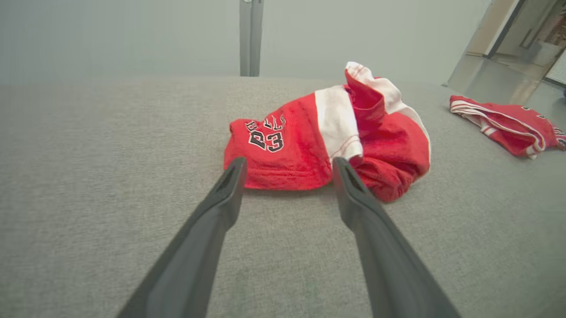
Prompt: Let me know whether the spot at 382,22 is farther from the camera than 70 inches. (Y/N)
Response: N

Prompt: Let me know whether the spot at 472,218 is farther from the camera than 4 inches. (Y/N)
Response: Y

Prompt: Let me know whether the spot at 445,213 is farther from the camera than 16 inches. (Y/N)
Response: N

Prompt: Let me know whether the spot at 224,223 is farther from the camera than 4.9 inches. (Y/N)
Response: N

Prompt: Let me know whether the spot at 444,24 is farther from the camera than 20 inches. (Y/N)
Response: Y

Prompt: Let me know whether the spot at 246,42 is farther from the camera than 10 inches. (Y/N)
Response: Y

